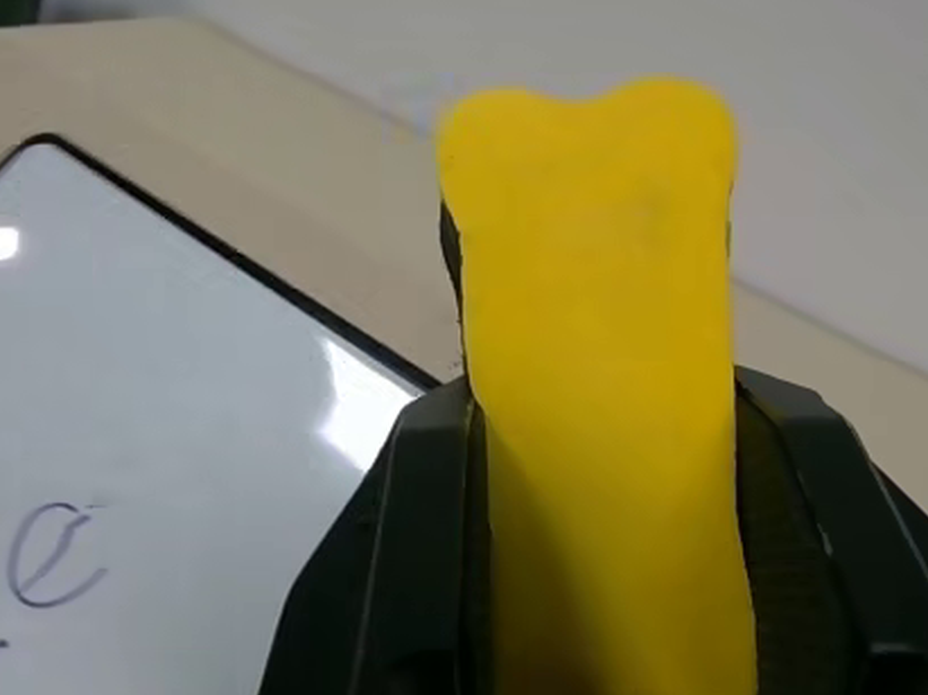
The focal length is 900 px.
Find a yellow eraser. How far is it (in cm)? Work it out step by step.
Position in the image: (588, 206)
Edge pixels: (483, 413), (733, 402)
Span in pixels = √((733 - 483)² + (413 - 402)²) = 250 px
True span ≈ 2.4 cm
Depth = focal length × true span / span in pixels = 900 × 2.4 / 250 = 8.6 cm
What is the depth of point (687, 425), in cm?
8.5
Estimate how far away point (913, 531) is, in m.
0.07
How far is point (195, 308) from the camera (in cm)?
26.1
